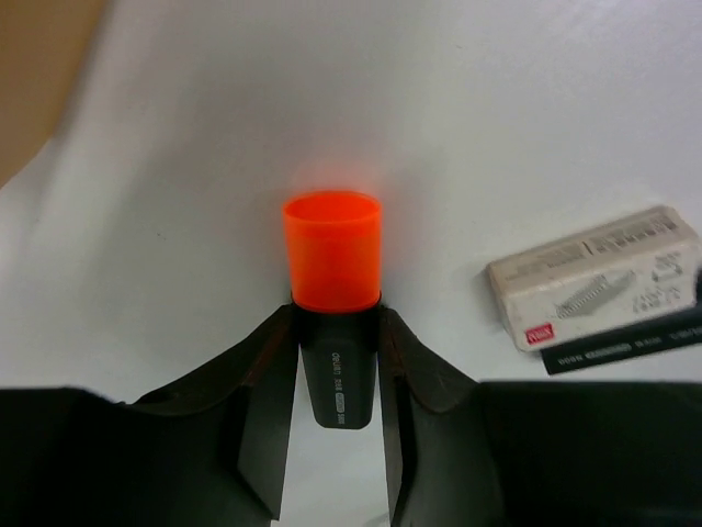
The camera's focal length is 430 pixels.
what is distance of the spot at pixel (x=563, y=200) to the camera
12.3 centimeters
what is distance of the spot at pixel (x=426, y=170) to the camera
11.7 centimeters
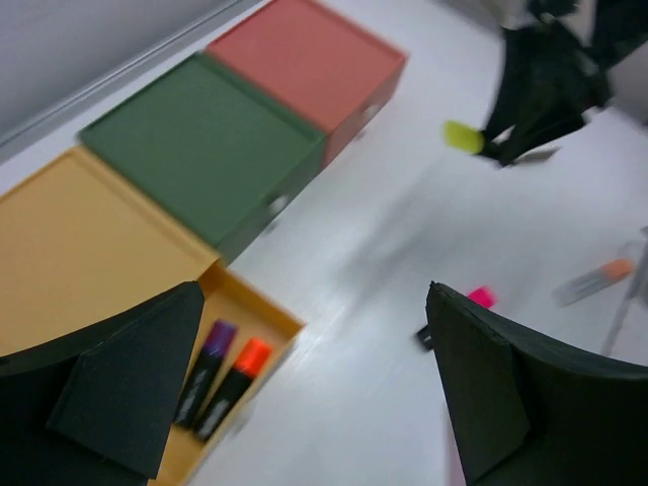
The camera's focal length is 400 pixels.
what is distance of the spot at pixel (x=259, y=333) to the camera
42.2 centimeters
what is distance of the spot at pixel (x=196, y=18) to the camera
61.9 centimeters
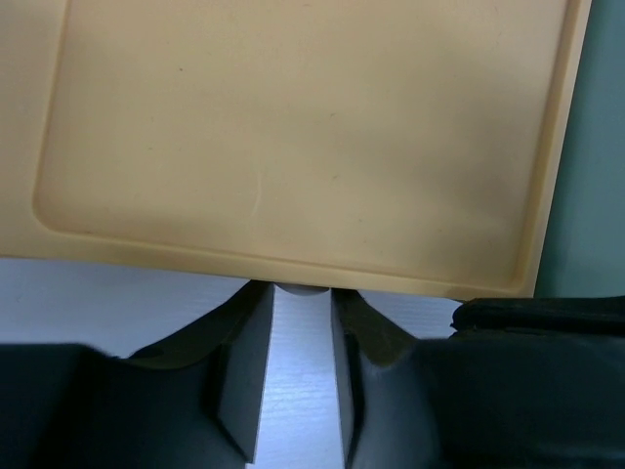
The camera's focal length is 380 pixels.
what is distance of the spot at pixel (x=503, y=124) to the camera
14.4 centimeters
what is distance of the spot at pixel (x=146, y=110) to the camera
9.7 centimeters
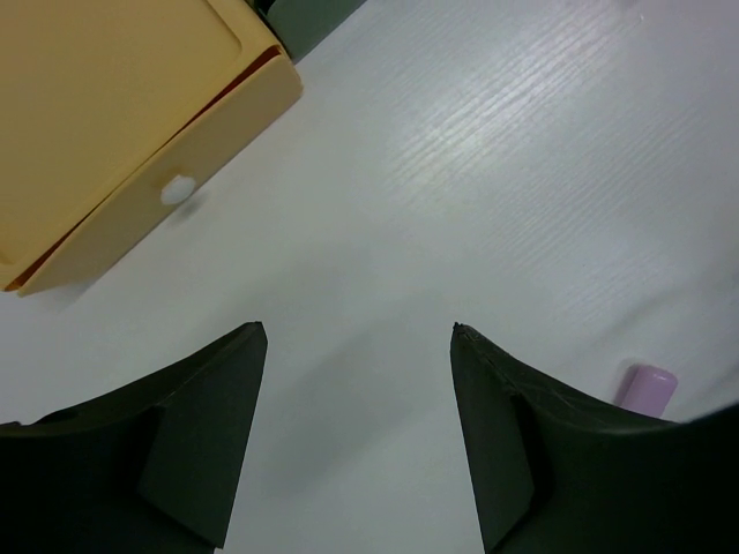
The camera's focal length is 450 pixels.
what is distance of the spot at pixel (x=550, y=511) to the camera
6.7 centimeters
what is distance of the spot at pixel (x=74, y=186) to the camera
21.9 centimeters
